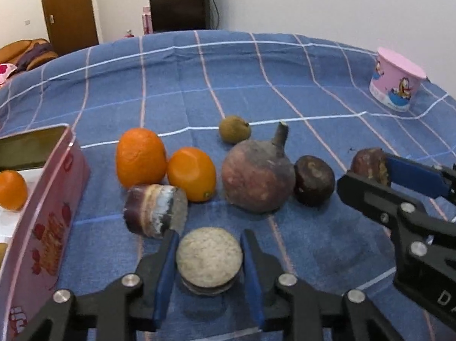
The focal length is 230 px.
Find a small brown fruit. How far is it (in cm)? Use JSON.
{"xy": [234, 128], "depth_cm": 20.1}
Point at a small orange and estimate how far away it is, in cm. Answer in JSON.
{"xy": [10, 190], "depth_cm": 14.4}
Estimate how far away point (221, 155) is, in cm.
20.1
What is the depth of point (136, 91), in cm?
29.2
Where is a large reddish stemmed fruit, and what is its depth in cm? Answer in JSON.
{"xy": [258, 179], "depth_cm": 13.3}
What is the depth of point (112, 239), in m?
0.14
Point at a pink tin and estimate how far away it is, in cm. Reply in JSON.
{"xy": [44, 222], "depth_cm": 11.8}
